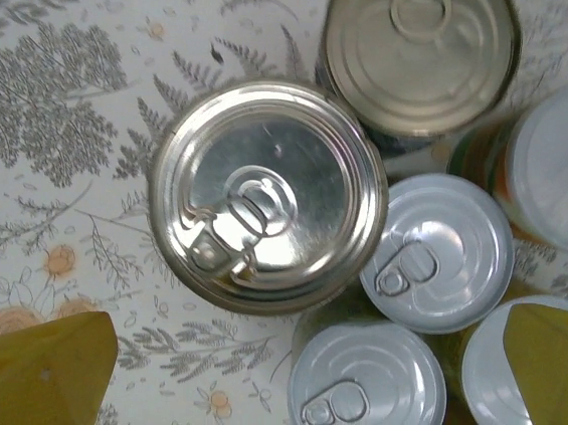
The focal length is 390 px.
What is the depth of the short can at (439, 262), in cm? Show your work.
Physical span ≈ 7.6 cm
Opposite edges: (417, 331), (467, 181)
Span in the image = √((467 - 417)² + (331 - 181)²) = 158 px
Depth = focal length · physical span / span in the image = 390 · 7.6 / 158 = 18.8 cm
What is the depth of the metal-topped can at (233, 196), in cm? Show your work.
Physical span ≈ 8.4 cm
Opposite edges: (149, 196), (386, 196)
Span in the image = 386 - 149 = 237 px
Depth = focal length · physical span / span in the image = 390 · 8.4 / 237 = 13.8 cm
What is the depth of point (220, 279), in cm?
13.8
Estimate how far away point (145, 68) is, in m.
0.254
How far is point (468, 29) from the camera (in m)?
0.144
